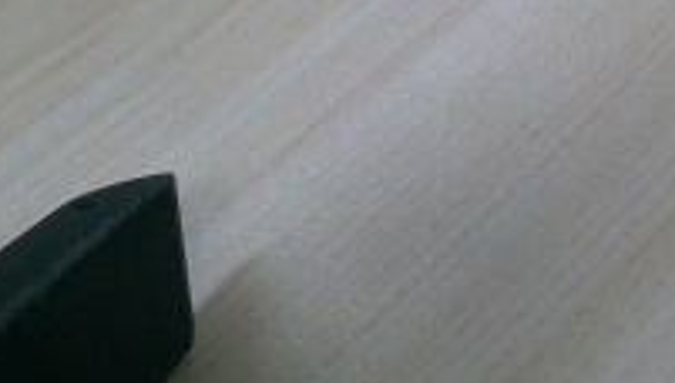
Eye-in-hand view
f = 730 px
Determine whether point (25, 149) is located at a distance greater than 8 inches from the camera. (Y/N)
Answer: N.
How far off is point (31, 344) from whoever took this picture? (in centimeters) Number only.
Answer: 6.7
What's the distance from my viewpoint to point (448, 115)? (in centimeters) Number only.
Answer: 11.2
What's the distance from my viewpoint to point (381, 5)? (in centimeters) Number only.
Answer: 12.2
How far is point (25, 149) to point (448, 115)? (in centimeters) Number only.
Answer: 6.5
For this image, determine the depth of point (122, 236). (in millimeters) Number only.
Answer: 79
